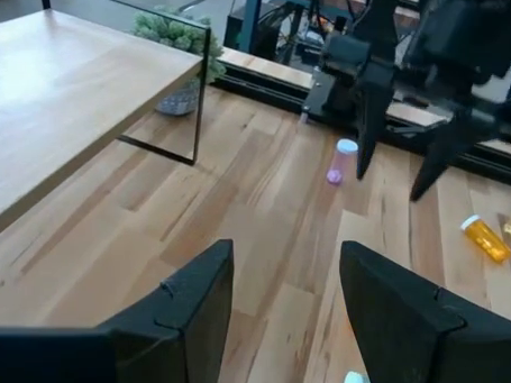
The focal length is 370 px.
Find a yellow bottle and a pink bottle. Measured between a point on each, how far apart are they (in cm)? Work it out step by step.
Yellow bottle: at (476, 230), depth ~ 46.8 cm
Pink bottle: at (346, 147), depth ~ 47.9 cm
Gap in the image plane ~ 19.9 cm
Depth gap = 47.9 - 46.8 = 1.1 cm
Total distance = sqrt(gap in the image plane**2 + depth gap**2) = sqrt(19.9**2 + 1.1**2) = 19.9 cm
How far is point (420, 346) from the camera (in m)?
0.066
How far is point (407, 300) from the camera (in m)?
0.070
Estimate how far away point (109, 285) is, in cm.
33.7
